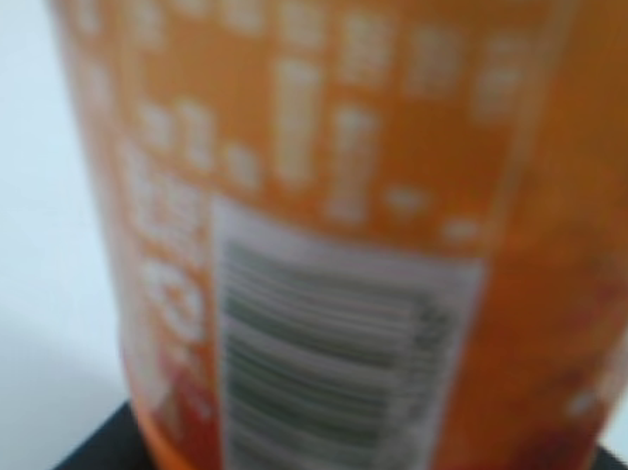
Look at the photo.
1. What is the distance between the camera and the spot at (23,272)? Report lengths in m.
0.233 m
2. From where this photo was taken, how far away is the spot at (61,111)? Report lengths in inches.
11.9 in
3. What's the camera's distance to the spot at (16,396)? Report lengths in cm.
19.8 cm
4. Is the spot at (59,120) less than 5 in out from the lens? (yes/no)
No
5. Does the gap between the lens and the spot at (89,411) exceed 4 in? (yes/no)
Yes
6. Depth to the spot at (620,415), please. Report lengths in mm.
201 mm
